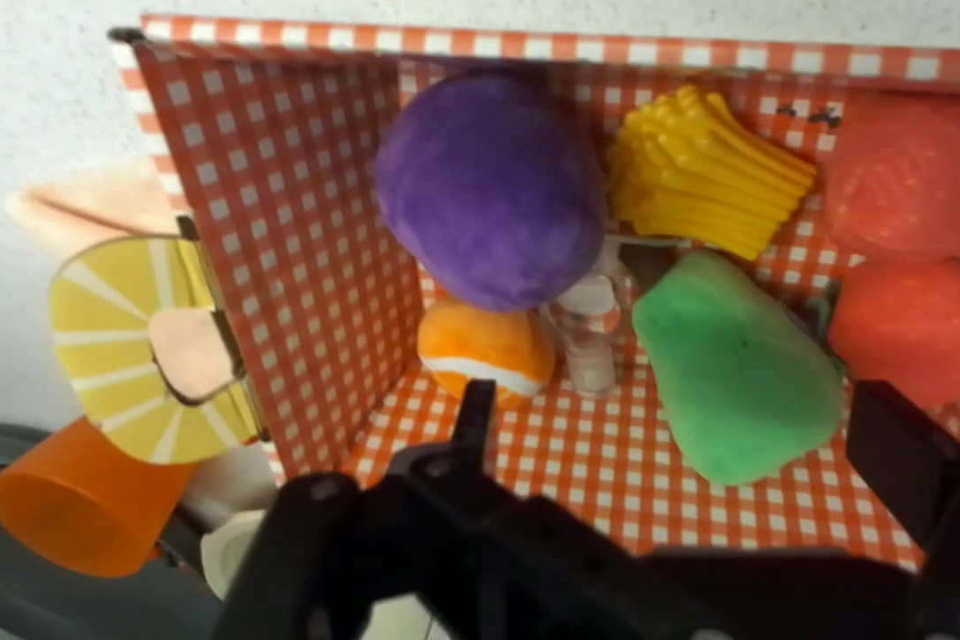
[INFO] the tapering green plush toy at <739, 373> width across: 78 mm.
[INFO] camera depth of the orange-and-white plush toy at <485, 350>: 253 mm.
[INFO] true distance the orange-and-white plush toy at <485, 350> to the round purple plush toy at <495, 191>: 93 mm.
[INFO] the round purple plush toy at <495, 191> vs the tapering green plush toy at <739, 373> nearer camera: The round purple plush toy.
